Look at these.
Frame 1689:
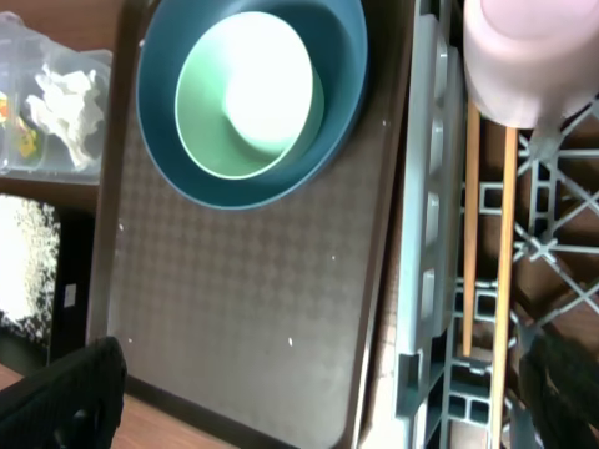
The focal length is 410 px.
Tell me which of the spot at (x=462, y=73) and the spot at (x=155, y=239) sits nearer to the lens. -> the spot at (x=462, y=73)
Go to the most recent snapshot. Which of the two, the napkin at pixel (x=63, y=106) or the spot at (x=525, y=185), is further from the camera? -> the napkin at pixel (x=63, y=106)
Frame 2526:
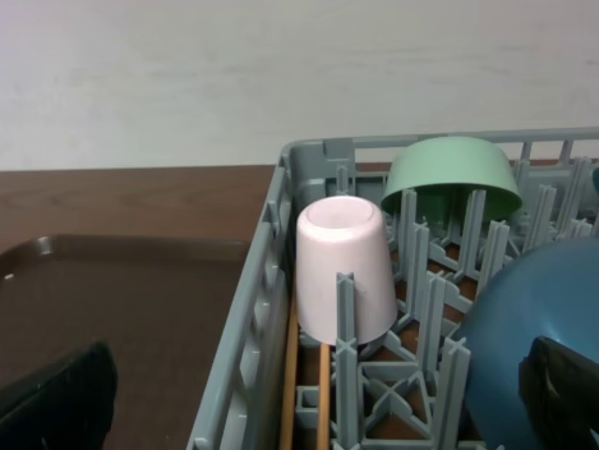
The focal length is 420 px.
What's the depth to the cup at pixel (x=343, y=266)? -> about 25.6 cm
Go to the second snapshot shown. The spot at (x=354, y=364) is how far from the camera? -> about 24.8 cm
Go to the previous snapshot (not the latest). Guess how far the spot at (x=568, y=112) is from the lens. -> about 20.8 cm
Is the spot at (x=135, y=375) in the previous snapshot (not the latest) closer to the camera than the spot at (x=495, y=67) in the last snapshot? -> yes
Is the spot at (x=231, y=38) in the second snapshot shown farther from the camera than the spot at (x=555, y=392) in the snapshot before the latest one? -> yes
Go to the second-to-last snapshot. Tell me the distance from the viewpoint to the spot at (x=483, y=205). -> about 24.7 cm
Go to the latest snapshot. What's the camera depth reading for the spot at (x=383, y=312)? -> about 28.4 cm
